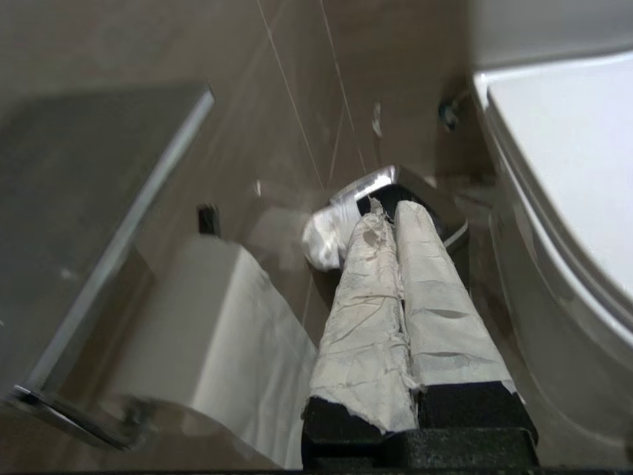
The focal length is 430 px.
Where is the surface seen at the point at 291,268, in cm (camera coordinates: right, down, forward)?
(-3.3, 4.3, 58.7)

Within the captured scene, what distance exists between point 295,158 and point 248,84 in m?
0.168

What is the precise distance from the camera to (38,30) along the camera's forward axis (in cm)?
23.4

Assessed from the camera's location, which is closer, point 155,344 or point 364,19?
point 155,344

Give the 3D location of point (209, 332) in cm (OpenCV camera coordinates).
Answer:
(-5.6, 5.0, 22.9)

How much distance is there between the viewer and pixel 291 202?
1.983 ft

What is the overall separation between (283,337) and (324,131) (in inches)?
22.56

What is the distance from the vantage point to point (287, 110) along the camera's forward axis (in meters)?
0.608

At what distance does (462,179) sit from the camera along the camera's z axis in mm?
1165

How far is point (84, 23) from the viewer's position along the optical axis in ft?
0.861

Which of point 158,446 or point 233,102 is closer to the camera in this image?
point 158,446

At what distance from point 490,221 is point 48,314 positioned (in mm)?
1010

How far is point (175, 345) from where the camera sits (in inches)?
8.76

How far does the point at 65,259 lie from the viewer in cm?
16.2

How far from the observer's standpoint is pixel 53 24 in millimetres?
243

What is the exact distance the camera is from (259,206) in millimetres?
497

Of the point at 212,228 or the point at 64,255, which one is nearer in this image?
the point at 64,255

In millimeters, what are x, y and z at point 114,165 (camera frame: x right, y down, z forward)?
(-86, -31, 190)

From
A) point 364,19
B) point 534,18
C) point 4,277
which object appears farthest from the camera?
point 364,19

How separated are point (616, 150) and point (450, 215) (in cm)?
25.5

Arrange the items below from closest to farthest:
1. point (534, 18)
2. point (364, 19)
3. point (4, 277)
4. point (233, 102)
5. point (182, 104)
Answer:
point (4, 277) < point (182, 104) < point (233, 102) < point (534, 18) < point (364, 19)

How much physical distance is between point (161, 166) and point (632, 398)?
508 millimetres

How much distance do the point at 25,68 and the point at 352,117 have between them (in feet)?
2.888
